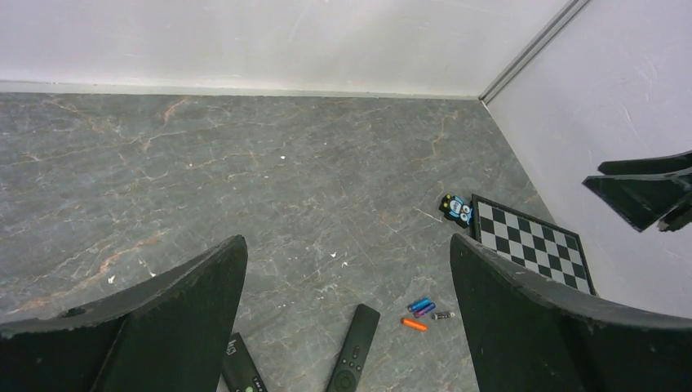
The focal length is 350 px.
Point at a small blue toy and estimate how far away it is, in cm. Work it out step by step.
Location: (457, 210)
Endpoints: (440, 201), (471, 217)
Size in the image = √((471 − 440)² + (217 − 201)²) = 35 px
True size ≈ 7.3 cm
Depth = focal length × true size / size in the image = 350 × 7.3 / 35 = 73.0 cm
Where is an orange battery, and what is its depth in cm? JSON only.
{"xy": [407, 322], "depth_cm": 57.7}
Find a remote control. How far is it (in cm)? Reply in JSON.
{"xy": [347, 371], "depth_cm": 49.8}
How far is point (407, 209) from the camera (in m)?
0.703
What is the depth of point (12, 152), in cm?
48.3
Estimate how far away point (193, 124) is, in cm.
61.2
